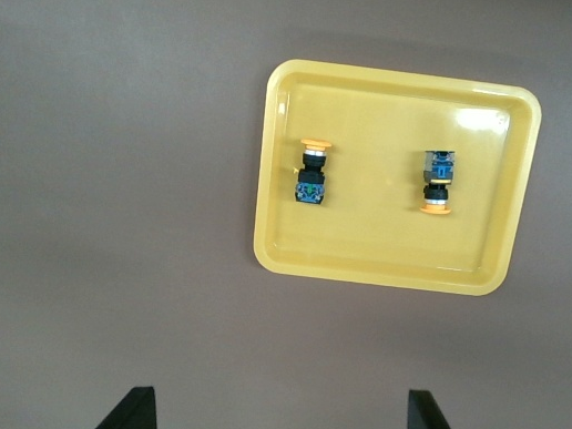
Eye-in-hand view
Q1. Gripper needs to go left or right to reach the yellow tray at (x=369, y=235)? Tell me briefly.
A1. Right, I think.

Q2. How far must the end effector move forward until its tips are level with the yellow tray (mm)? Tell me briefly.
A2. Roughly 418 mm ahead of the tips.

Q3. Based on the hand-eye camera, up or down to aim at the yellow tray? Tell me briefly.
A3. Up in the wrist-cam view.

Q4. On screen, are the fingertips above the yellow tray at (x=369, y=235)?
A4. No.

